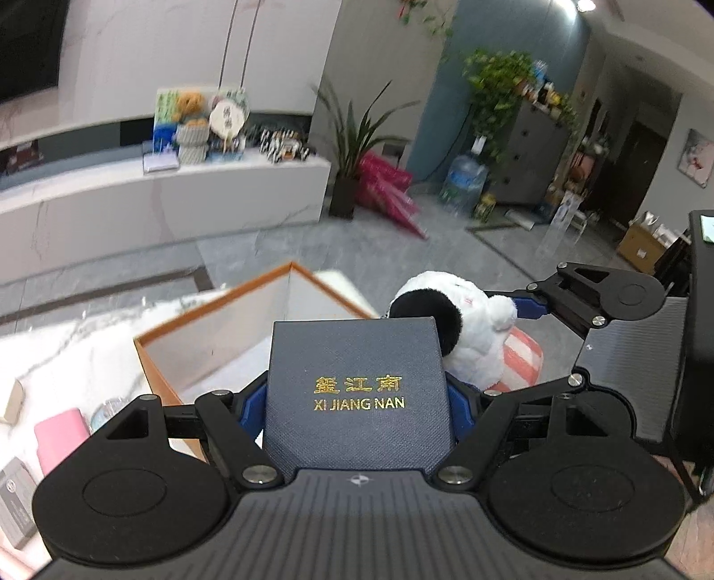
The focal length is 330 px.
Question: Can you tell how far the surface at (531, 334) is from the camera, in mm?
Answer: 1315 millimeters.

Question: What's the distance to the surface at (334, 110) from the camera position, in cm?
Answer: 142.1 centimeters.

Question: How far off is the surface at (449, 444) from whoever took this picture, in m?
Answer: 0.104 meters.

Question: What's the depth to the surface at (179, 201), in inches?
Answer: 44.3 inches.

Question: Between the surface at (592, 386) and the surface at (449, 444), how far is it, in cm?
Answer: 7.2 centimeters.

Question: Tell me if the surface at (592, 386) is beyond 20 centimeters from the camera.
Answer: No.

